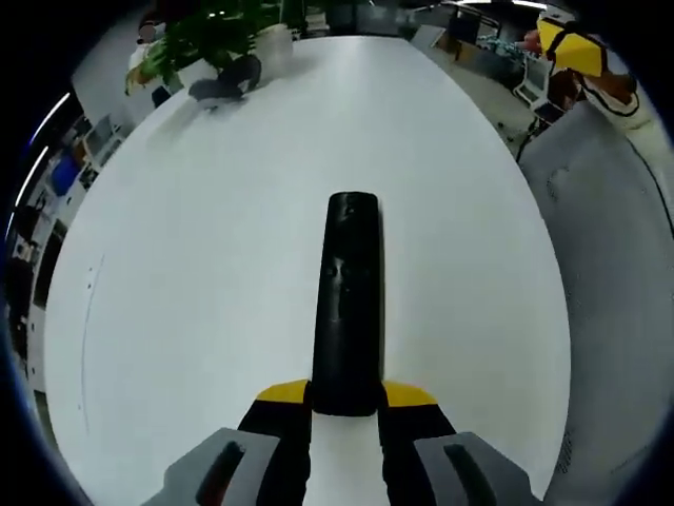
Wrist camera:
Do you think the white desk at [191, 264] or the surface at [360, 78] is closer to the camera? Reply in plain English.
Of the surface at [360, 78] and the white desk at [191, 264], the one nearer the lens is the white desk at [191, 264].
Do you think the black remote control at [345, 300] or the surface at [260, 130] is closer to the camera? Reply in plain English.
Of the surface at [260, 130] and the black remote control at [345, 300], the one nearer the lens is the black remote control at [345, 300].
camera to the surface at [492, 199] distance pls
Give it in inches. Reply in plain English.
The camera sees the surface at [492, 199] at a depth of 6.9 inches.
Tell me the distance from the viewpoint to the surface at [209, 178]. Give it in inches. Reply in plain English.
The estimated depth of the surface at [209, 178] from the camera is 8.2 inches.
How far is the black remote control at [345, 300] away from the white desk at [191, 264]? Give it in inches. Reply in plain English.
Straight-line distance, the black remote control at [345, 300] to the white desk at [191, 264]: 5.8 inches.
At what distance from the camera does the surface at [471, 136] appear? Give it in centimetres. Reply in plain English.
Measured from the camera, the surface at [471, 136] is 22.1 centimetres away.
